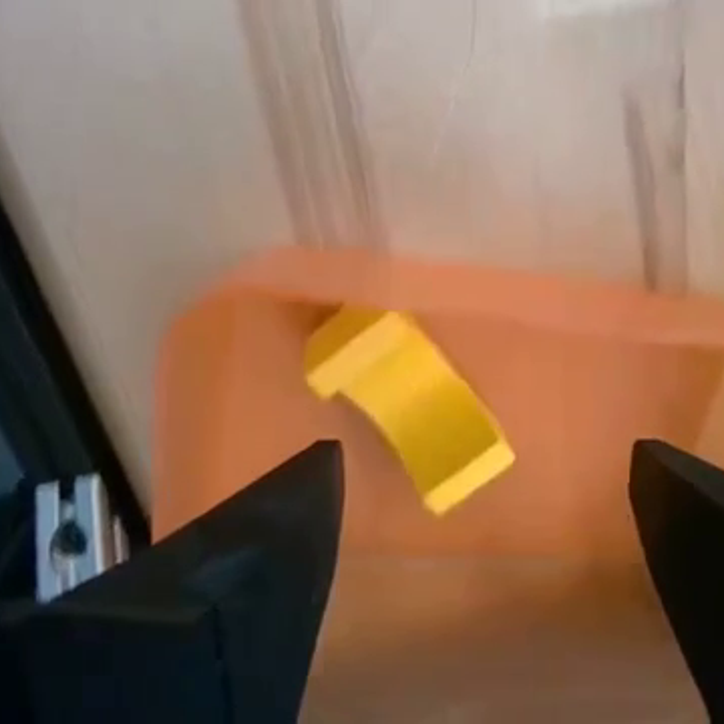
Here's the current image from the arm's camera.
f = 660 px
how far sideways is the yellow block seen at (405, 409) from the tool tip
left by 1.9cm

What distance along the pointing axis separates the jaws from the yellow block seen at (405, 409)?
7.6cm

